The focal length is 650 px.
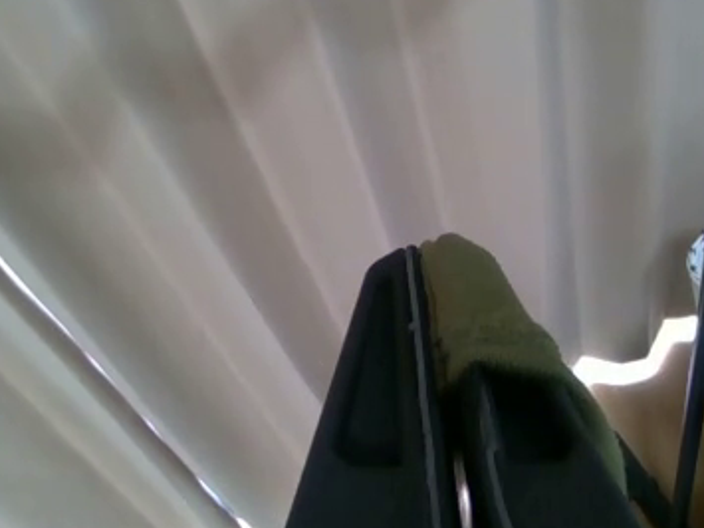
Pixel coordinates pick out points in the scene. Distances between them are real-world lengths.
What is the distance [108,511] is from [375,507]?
42.10 inches

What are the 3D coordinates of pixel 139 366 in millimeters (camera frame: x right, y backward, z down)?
(-261, -808, 126)

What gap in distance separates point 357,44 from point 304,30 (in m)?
0.065

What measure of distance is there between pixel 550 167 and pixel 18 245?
610 millimetres

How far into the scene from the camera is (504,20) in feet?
2.276

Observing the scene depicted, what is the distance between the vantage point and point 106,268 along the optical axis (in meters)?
0.735

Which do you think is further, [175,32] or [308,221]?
[308,221]

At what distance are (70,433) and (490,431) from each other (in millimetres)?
942

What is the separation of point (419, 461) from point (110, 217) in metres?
0.690

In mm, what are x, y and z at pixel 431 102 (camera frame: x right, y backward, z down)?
(91, -753, -186)

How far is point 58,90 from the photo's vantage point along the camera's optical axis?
0.609 meters

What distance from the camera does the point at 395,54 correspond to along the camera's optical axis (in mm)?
707

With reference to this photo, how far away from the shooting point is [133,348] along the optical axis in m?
0.796

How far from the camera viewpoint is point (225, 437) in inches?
37.55

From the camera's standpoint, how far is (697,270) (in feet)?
2.630

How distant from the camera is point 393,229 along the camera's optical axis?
0.801 meters

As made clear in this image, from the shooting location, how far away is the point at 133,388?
816 mm

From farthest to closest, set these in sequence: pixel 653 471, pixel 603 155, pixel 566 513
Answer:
1. pixel 653 471
2. pixel 603 155
3. pixel 566 513

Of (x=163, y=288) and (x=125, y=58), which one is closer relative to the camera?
(x=125, y=58)

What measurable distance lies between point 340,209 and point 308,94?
5.99 inches

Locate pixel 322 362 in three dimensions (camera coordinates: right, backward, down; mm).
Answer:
(-42, -916, 137)

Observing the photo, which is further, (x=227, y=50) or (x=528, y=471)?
(x=227, y=50)

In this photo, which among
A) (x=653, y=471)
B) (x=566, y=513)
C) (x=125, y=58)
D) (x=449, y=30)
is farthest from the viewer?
(x=653, y=471)
